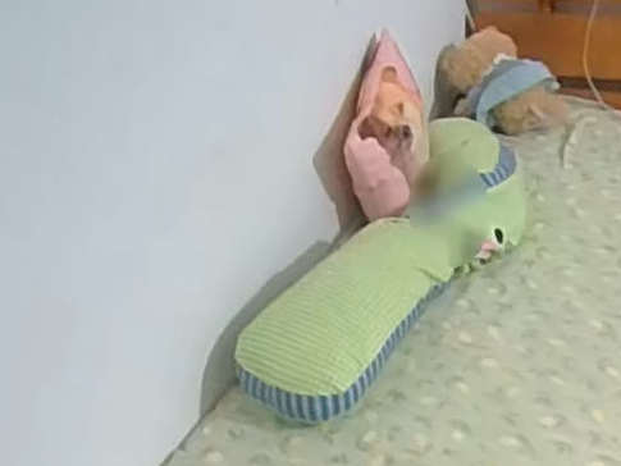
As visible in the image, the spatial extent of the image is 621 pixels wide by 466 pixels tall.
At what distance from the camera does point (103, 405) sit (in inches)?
40.90

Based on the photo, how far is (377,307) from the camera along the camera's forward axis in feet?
3.932

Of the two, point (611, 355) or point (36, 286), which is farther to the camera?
point (611, 355)

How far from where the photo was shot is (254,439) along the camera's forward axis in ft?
3.886

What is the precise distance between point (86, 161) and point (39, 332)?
197mm

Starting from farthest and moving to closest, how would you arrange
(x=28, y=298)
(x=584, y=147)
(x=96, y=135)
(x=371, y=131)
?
(x=584, y=147) > (x=371, y=131) > (x=96, y=135) > (x=28, y=298)

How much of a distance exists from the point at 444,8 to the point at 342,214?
0.621 m

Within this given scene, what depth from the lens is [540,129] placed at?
1816 mm

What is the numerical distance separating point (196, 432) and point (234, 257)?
0.256 m

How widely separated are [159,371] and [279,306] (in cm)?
18.9

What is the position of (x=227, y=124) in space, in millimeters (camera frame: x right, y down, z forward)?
(-119, -154, 1240)

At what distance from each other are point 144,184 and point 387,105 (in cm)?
54.9

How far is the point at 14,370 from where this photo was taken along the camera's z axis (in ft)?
2.819

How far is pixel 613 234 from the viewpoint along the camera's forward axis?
4.923 ft

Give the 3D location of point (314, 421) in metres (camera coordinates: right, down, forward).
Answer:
(0.005, 0.255, 1.176)

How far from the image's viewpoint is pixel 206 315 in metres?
1.235

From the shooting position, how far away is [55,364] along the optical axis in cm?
93.6

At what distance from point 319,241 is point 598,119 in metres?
0.730

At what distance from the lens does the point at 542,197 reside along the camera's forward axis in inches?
63.67

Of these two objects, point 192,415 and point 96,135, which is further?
point 192,415

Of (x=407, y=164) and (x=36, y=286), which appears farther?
(x=407, y=164)

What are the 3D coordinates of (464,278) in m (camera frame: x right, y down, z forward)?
(0.250, 0.074, 1.419)

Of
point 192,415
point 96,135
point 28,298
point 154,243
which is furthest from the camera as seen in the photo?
point 192,415
